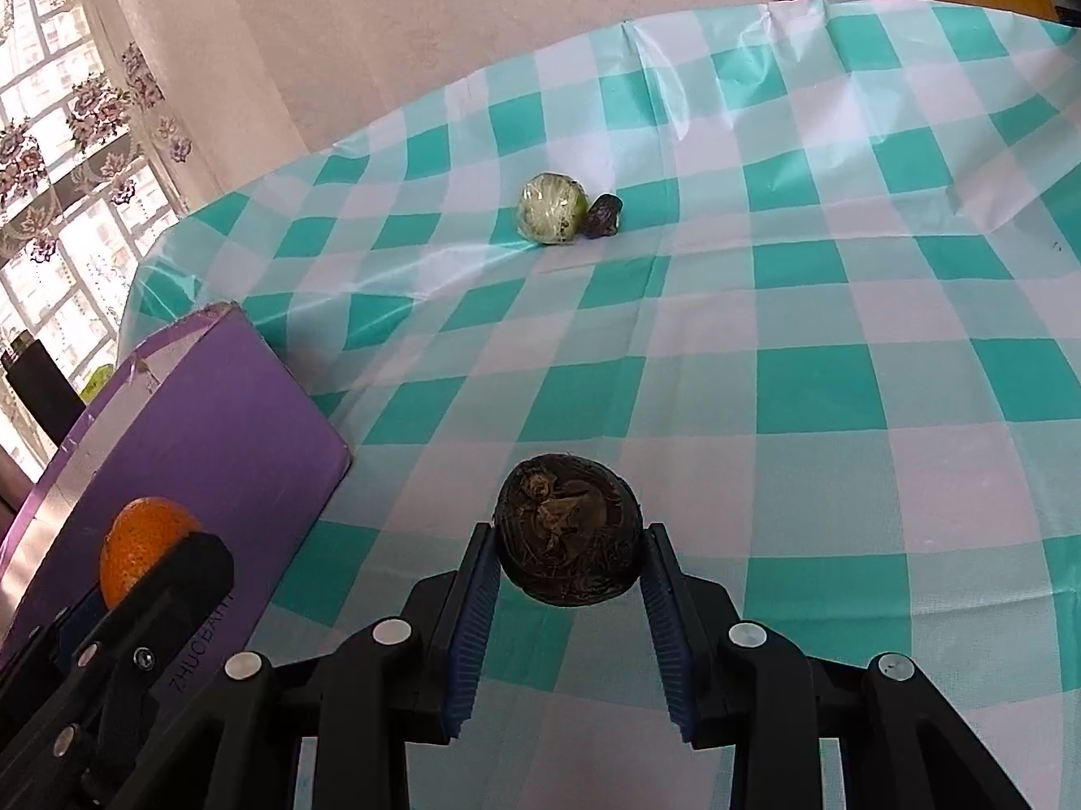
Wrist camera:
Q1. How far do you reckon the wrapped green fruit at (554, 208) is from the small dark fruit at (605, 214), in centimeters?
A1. 4.3 cm

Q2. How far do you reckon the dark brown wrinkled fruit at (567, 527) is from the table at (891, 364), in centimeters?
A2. 17.6 cm

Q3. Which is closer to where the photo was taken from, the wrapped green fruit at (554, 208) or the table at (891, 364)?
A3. the table

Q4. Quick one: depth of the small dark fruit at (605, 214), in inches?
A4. 14.7 in

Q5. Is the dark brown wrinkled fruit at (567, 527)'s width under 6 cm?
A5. yes

